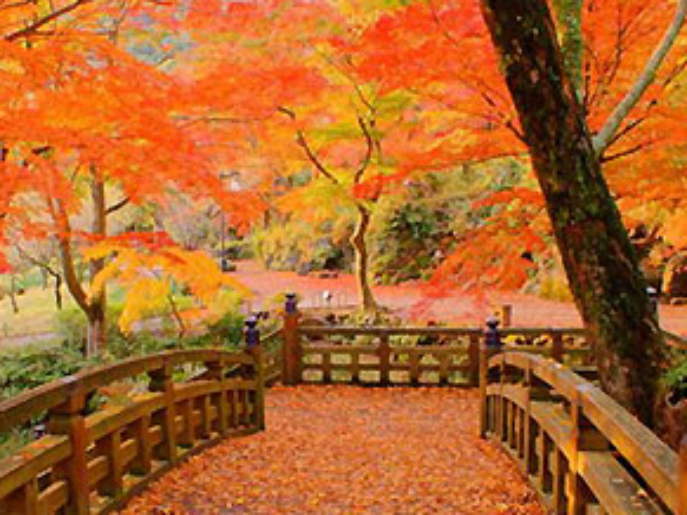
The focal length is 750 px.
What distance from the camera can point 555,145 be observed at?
216 inches

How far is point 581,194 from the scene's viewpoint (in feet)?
18.0

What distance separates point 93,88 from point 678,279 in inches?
751

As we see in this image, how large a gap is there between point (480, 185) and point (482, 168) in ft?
2.11

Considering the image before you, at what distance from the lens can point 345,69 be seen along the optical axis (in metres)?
14.2

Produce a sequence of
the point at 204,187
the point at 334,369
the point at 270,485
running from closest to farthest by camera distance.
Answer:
the point at 270,485 → the point at 204,187 → the point at 334,369

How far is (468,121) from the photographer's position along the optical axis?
38.3ft

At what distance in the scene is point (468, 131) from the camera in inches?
406

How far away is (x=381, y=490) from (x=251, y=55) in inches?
358

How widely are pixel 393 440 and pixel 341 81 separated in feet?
26.4

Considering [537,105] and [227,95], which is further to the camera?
[227,95]

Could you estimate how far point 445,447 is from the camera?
332 inches

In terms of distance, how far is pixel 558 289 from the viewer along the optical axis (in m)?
24.1

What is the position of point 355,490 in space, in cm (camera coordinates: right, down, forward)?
(9, 199, 629)

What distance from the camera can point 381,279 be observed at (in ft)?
89.3

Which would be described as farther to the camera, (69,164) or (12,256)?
(12,256)

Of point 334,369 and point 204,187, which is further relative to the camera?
point 334,369

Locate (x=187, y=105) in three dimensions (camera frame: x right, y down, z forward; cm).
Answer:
(-168, -162, 799)

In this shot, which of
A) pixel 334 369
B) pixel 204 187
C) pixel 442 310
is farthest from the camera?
pixel 442 310

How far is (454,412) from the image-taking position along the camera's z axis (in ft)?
37.4

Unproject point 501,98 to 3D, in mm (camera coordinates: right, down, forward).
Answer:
(1814, -1836, 9051)

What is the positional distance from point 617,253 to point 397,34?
493cm

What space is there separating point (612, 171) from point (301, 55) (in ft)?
23.8
